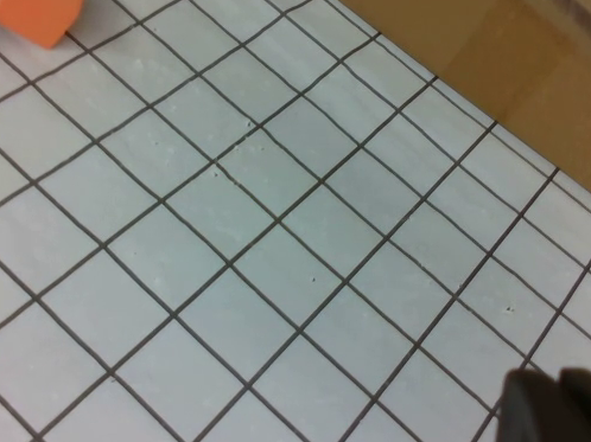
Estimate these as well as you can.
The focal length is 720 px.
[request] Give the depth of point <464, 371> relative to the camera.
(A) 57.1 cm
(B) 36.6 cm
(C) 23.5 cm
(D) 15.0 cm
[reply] B
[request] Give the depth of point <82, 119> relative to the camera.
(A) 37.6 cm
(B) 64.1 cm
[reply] A
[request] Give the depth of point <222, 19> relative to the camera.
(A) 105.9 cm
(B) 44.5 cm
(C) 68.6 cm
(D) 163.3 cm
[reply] B
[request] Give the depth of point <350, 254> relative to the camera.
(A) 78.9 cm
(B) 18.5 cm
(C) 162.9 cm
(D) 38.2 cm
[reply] D
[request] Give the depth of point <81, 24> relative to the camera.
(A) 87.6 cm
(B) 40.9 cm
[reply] B
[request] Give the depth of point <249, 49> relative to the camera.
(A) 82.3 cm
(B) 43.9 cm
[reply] B
